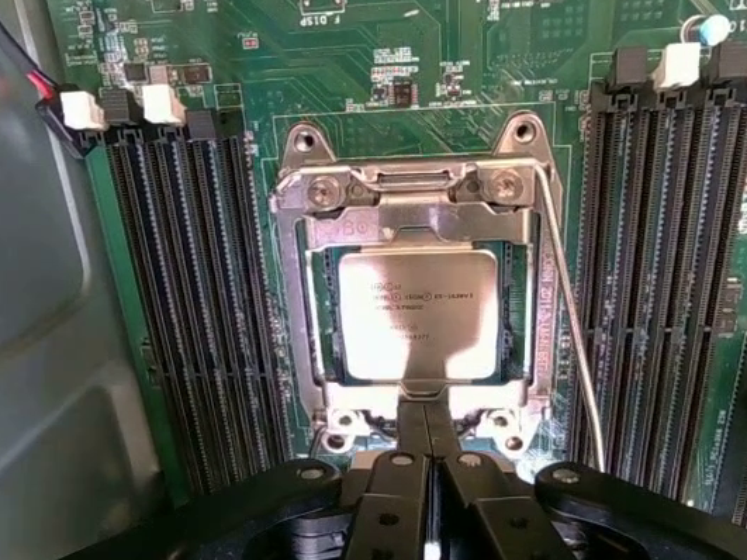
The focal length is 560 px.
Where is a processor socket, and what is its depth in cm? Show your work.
Pixel: (421, 311)
Edges: (340, 320), (498, 314)
Size in pixels = √((498 − 340)² + (320 − 314)²) = 158 px
True size ≈ 4.4 cm
Distance = focal length × true size / size in pixels = 560 × 4.4 / 158 = 15.6 cm
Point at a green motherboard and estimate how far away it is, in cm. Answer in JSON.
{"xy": [401, 41], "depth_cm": 13.6}
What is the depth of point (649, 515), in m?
0.090
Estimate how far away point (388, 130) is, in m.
0.144
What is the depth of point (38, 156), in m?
0.141
